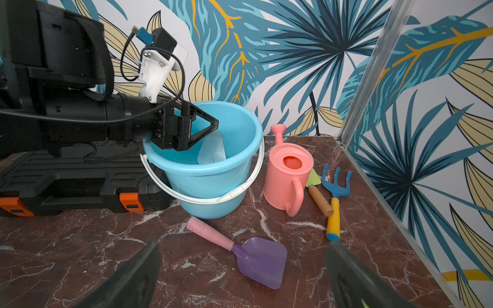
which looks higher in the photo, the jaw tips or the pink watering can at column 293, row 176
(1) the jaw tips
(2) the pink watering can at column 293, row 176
(2)

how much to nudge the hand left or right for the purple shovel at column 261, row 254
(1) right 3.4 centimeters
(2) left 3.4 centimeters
(1)

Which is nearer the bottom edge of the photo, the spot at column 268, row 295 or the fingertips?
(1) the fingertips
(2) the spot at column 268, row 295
(2)

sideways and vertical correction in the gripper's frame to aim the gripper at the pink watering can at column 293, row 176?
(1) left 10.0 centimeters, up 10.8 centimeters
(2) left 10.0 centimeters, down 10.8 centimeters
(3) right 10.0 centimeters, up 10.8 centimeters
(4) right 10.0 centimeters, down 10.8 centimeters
(4)

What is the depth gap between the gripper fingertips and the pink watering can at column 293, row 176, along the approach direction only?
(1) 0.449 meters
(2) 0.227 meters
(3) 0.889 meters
(2)

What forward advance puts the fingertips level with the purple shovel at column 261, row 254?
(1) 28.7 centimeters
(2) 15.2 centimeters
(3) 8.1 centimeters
(2)

